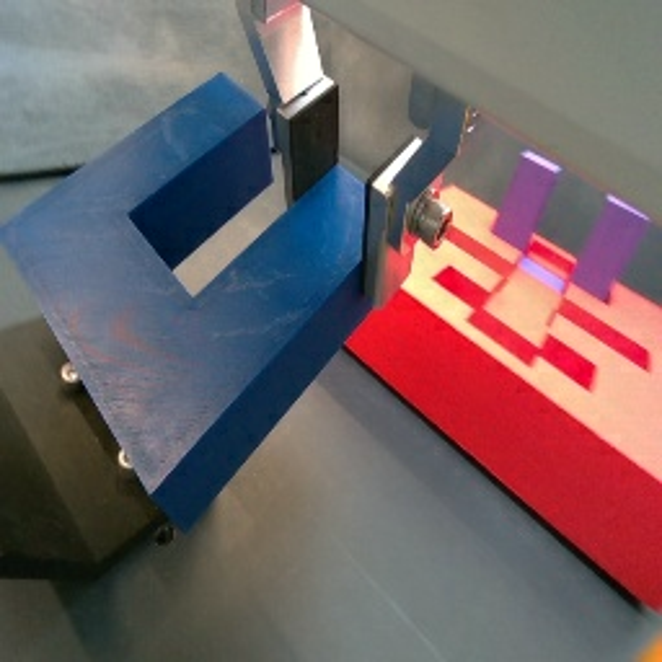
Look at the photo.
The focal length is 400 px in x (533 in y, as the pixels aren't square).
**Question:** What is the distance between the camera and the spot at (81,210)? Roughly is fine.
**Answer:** 0.20 m.

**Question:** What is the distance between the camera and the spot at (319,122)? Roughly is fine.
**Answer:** 0.20 m.

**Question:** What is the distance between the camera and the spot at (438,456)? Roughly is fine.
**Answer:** 0.24 m.

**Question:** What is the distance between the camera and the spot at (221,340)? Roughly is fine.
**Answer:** 0.17 m.

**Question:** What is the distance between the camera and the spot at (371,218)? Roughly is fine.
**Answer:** 0.17 m.

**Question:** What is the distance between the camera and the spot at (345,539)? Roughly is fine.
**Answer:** 0.19 m.

